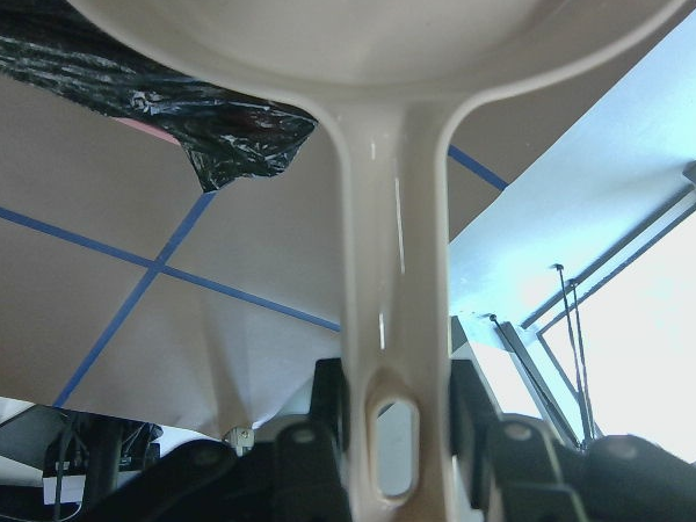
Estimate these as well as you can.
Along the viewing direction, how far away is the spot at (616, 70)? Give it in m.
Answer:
About 0.456 m
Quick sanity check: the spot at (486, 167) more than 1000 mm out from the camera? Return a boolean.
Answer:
False
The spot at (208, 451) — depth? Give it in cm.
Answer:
About 10.5 cm
